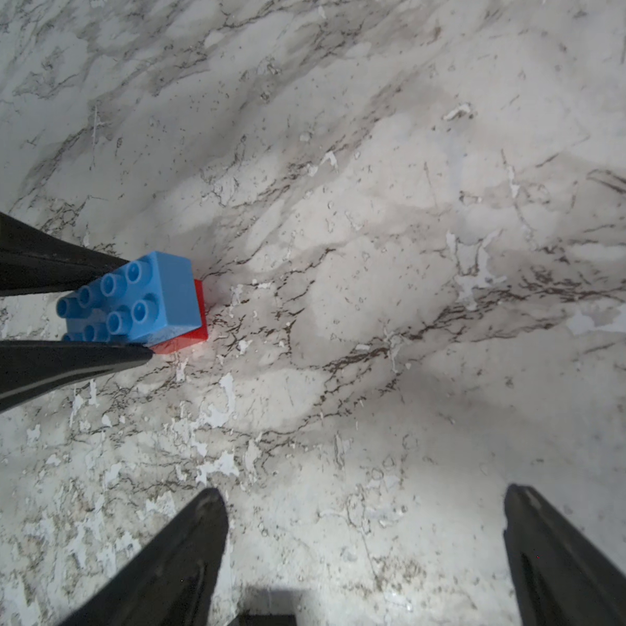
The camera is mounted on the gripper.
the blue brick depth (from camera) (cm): 15
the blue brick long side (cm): 7
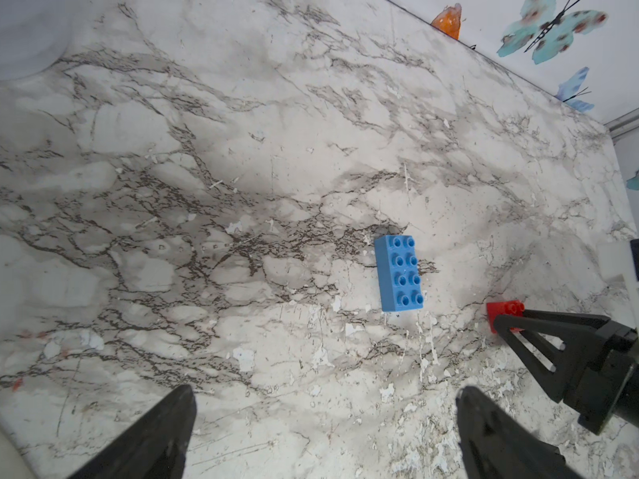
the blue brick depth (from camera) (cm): 24
